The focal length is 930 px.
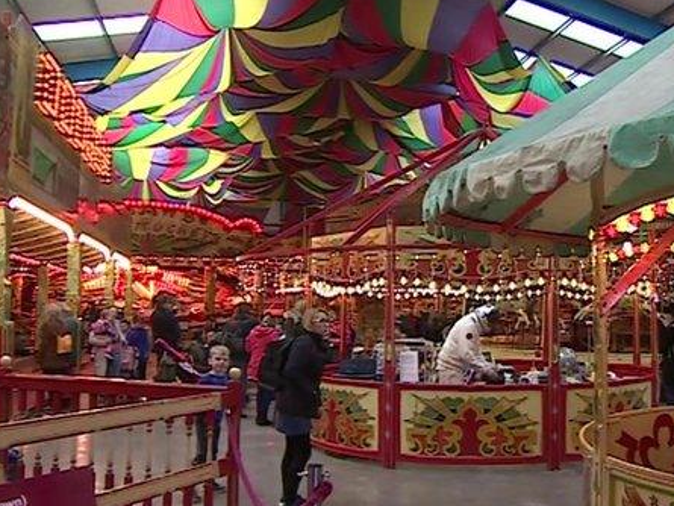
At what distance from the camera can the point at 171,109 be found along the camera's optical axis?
11.0m

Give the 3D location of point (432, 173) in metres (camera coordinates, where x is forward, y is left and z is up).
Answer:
(11.49, -1.19, 0.99)

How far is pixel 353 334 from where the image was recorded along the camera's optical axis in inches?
670

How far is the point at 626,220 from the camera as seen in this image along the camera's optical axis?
487 cm

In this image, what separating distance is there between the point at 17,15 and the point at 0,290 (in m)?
3.00

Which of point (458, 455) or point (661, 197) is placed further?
point (458, 455)

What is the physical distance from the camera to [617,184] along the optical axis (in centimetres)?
634

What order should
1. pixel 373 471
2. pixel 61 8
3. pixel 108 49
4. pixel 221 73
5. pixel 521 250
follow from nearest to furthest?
pixel 521 250 < pixel 373 471 < pixel 221 73 < pixel 61 8 < pixel 108 49

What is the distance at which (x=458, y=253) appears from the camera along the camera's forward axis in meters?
14.8

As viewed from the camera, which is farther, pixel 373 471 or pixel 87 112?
pixel 87 112

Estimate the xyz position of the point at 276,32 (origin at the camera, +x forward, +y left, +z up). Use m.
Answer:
(10.55, 0.68, 2.49)

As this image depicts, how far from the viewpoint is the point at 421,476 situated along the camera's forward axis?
27.2 feet

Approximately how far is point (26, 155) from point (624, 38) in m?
10.3

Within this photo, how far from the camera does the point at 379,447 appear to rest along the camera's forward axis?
8.94 meters

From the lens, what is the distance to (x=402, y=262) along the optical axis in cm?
1749

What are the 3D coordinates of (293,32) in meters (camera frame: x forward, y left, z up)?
(10.62, 0.49, 2.51)

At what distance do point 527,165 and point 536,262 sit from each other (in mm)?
9150

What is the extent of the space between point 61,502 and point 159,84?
8816mm

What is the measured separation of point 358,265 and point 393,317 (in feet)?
27.8

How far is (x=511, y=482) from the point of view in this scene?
8.01m

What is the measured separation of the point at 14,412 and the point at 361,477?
9.86 feet

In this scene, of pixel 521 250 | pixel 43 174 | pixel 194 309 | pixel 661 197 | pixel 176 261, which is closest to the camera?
pixel 661 197

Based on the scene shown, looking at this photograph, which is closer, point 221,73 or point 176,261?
point 221,73
